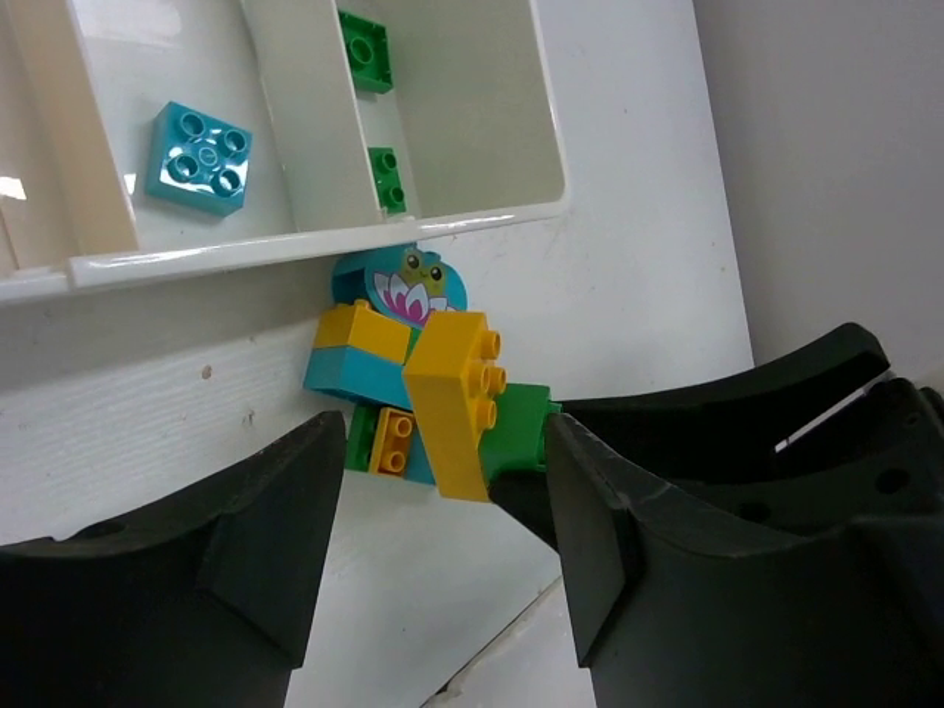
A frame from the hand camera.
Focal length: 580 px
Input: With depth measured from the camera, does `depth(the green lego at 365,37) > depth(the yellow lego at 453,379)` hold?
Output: yes
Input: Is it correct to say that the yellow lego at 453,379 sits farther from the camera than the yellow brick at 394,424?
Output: no
